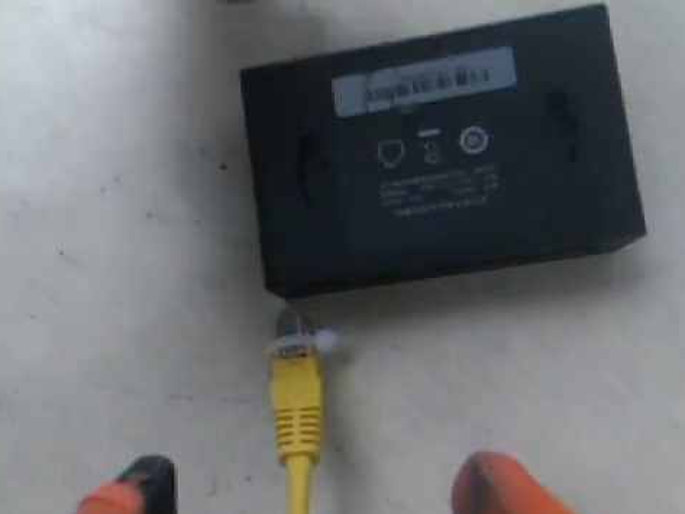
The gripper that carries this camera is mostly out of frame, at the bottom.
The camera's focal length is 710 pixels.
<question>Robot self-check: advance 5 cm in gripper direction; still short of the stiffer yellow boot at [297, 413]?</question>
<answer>no</answer>
